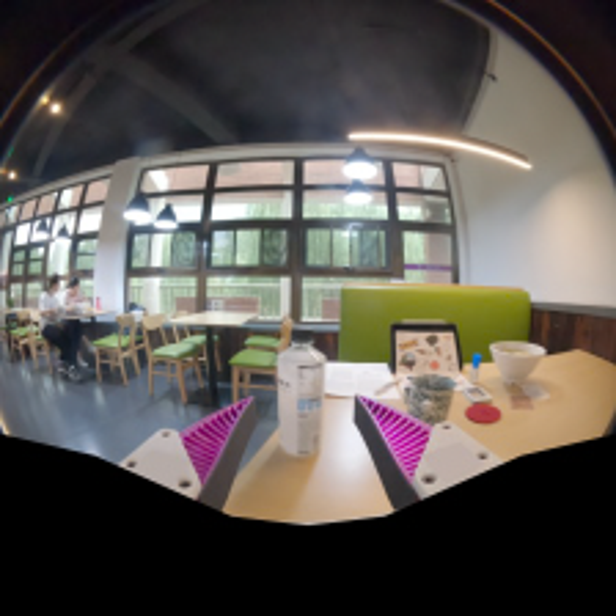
camera range to the white bottle near column 301, row 402 (meters): 0.3
the light wooden table near column 312, row 471 / the framed card near column 424, row 350 distance (meters): 0.6
the red coaster-like disc near column 485, row 416 depth from viewpoint (meters): 0.3
lens-to-framed card near column 424, row 350 distance (meters): 0.7
depth reading for the light wooden table near column 312, row 471 (meters): 0.3
depth reading for pixel column 301, row 248 (meters): 3.2
